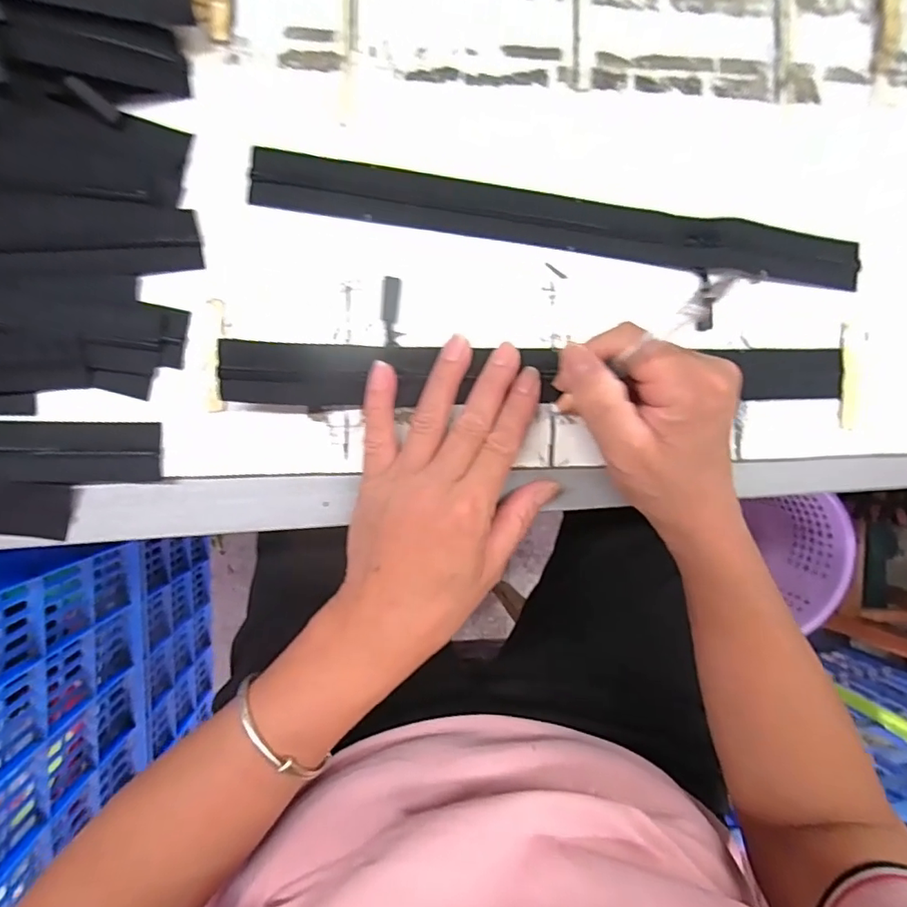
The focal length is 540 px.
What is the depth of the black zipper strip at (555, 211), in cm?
30.5
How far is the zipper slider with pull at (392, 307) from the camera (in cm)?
29.3
